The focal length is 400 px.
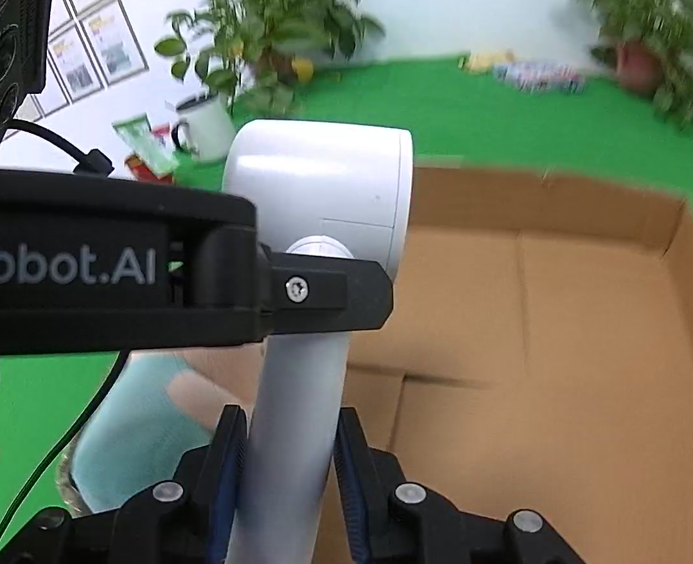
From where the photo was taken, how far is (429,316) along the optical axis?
11.67 inches

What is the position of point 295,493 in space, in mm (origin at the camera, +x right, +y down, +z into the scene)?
(-12, 56, 94)

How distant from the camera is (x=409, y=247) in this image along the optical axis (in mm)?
359

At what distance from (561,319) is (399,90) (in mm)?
617

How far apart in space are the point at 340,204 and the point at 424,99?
2.217 feet

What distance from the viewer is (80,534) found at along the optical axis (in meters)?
0.06

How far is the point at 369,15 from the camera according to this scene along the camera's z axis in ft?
2.86

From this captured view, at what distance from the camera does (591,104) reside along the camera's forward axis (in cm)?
61.5

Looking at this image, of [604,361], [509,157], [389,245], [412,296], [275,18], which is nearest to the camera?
[389,245]

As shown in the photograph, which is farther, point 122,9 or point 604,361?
point 122,9

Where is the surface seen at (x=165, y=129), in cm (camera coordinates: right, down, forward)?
(-28.1, -25.1, 55.5)

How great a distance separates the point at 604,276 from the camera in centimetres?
29.4

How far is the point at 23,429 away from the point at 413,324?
14.82 inches

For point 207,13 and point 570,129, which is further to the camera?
point 207,13

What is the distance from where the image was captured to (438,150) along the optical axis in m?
0.51

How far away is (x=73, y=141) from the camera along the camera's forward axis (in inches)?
53.96

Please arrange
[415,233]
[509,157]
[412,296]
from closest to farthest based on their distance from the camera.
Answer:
[412,296], [415,233], [509,157]

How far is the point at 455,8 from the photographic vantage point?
0.81m

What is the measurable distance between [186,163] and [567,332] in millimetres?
632

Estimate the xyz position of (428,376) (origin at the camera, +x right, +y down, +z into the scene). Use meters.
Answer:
(0.057, 0.063, 0.259)

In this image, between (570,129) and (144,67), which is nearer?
(570,129)

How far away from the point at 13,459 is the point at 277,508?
342mm

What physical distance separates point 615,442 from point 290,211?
0.24 metres
